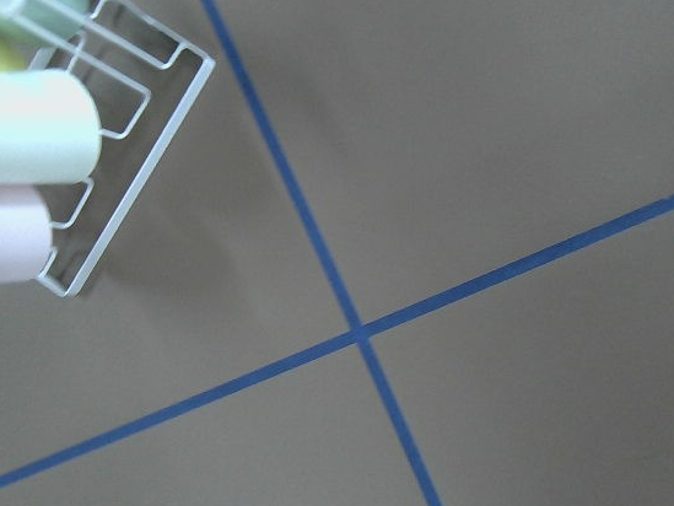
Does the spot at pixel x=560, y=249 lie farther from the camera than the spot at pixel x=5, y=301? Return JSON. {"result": false}
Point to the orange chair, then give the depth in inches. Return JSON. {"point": null, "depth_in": null}
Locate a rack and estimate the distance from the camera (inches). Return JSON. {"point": [128, 133], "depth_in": 18}
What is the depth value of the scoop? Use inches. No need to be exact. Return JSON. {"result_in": null}
